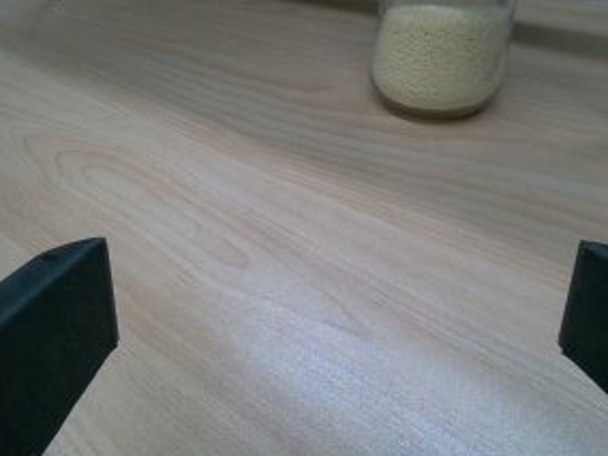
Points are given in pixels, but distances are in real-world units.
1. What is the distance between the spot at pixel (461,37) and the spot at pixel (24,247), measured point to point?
approx. 17.9 centimetres
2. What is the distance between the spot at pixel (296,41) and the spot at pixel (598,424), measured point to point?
approx. 24.2 centimetres
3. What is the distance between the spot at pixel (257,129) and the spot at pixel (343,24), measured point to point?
approx. 13.7 centimetres
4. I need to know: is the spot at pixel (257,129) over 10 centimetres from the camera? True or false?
true
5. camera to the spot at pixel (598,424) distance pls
approx. 10.9 centimetres
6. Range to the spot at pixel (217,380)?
approx. 11.8 centimetres
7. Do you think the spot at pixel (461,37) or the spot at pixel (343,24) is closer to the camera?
the spot at pixel (461,37)
